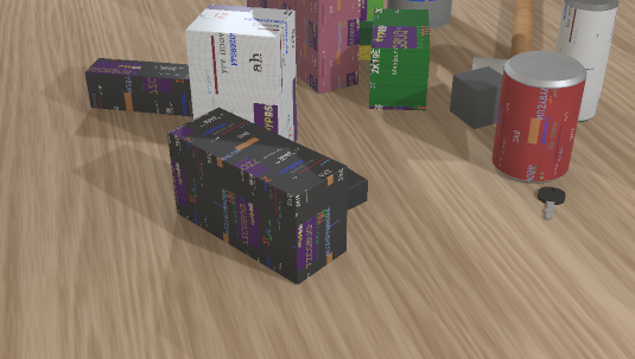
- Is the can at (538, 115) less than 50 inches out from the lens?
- Yes
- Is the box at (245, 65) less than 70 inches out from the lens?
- Yes
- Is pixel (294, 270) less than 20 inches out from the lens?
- No
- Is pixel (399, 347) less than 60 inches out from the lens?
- Yes
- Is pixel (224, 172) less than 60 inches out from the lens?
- Yes
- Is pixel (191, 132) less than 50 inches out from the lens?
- Yes
